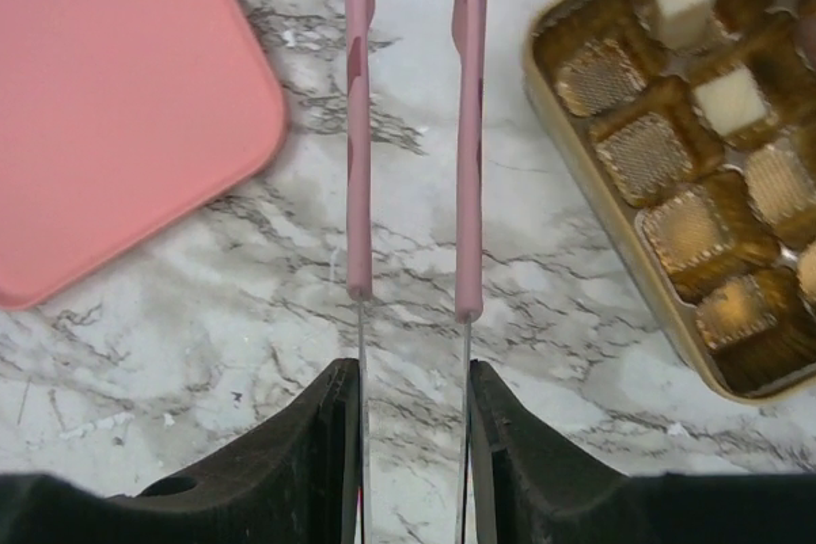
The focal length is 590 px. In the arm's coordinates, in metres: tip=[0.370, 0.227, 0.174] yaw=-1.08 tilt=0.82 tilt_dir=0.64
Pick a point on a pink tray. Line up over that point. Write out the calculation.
Pink tray: pixel (71, 88)
Where the gripper would land: (477, 312)
Gap right in the image ≈ -0.223 m
Gap up in the image ≈ 0.124 m
Image right, in the arm's axes = (cos(yaw), sin(yaw)) = (cos(-1.08), sin(-1.08)) = (0.471, -0.882)
Image up, in the arm's axes = (-sin(yaw), cos(yaw)) = (0.882, 0.471)
Move = gap right × image right + gap up × image up = -0.223 × (0.471, -0.882) + 0.124 × (0.882, 0.471) = (0.004, 0.255) m
Target = tip + move = (0.370, 0.227) + (0.004, 0.255) = (0.374, 0.482) m
Length of the move = √(0.004² + 0.255²) = 0.255 m
Already lined up (within 0.02 m)? 0.255 ≥ 0.02, so no
